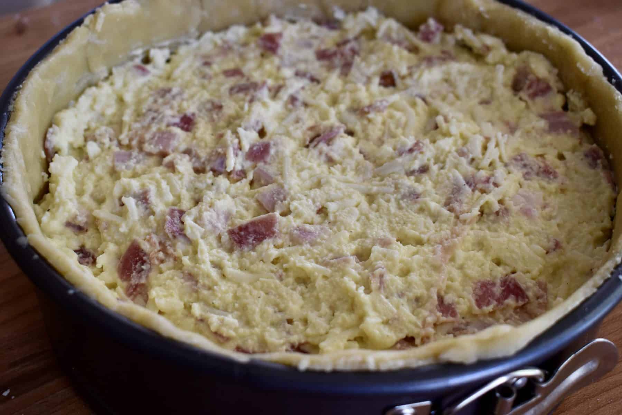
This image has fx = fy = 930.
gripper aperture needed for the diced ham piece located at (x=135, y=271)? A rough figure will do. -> 1 cm
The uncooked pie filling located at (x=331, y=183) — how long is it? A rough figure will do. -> 22 cm
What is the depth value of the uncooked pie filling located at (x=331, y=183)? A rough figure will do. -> 37 cm
